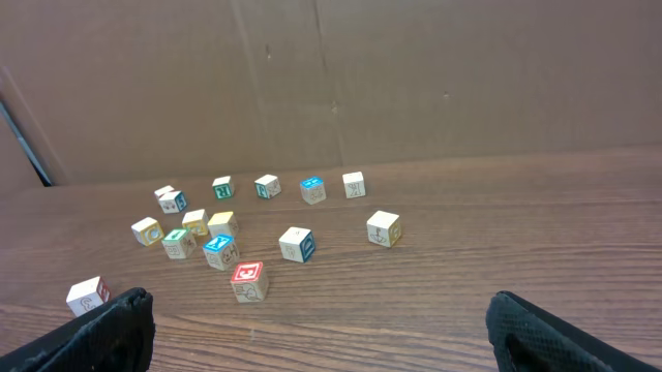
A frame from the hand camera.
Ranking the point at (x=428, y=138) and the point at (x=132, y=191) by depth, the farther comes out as the point at (x=132, y=191).
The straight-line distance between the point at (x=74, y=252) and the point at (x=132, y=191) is 22.8 cm.
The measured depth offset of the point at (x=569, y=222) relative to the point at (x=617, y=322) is 11.8 cm.
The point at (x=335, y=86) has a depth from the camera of 58.7 cm.
